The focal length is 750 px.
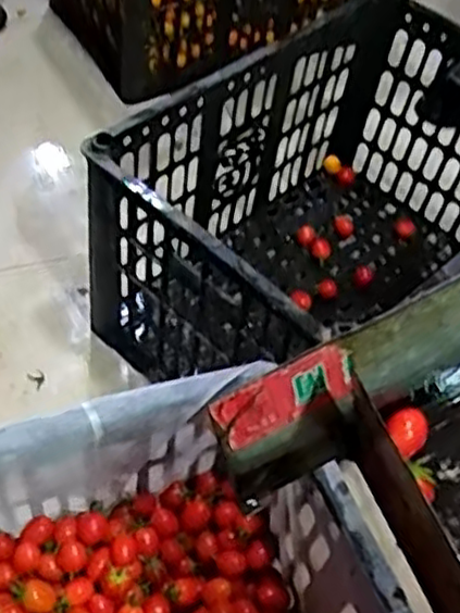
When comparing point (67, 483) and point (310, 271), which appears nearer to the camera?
point (67, 483)

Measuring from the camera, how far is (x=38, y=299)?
3.236ft

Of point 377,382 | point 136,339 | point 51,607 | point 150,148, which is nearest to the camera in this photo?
point 377,382

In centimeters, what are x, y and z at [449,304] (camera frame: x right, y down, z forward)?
(11.1, 0.0, 40.0)

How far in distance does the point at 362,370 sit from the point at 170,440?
0.263 metres

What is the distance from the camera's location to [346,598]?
552 mm

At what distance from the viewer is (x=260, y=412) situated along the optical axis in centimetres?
39.3

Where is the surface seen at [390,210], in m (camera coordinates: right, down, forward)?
(0.222, -0.132, 1.097)

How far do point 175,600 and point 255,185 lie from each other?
576 millimetres

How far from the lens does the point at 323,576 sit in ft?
1.888

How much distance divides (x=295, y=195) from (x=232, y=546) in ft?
1.935

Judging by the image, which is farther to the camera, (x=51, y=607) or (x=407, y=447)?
(x=51, y=607)

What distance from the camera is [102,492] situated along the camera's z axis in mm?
628

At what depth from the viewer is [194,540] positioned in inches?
25.89

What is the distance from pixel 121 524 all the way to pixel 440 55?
68.0 centimetres

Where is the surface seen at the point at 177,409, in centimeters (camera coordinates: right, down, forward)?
(-4.1, 8.0, 58.0)

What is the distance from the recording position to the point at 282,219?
42.21 inches

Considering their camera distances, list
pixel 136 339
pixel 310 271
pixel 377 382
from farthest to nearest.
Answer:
pixel 310 271, pixel 136 339, pixel 377 382

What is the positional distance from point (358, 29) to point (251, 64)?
0.206 m

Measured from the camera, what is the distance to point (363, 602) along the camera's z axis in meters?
0.522

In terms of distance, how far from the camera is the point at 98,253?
871 mm

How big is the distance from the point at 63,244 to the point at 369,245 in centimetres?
42.6

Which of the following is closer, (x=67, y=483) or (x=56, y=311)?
(x=67, y=483)
